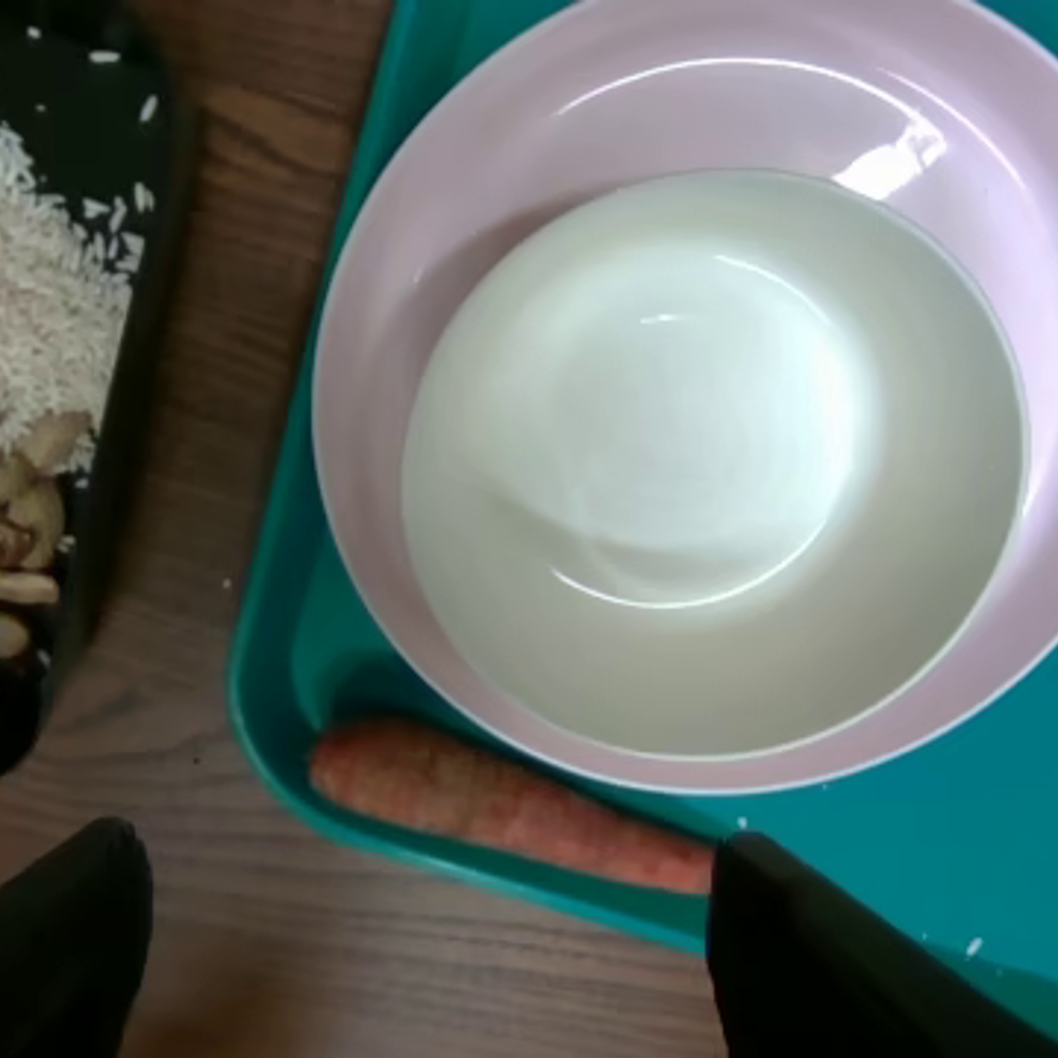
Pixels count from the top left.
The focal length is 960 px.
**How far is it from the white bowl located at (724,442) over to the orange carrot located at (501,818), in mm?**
Around 109 millimeters.

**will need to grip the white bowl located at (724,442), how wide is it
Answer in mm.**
It measures about 122 millimeters.

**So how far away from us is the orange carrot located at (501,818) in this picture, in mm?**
Maybe 243 millimeters.

